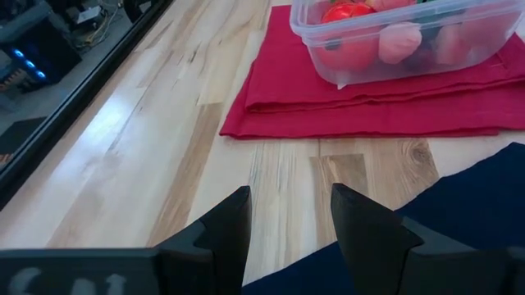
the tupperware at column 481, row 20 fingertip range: 18.3 cm
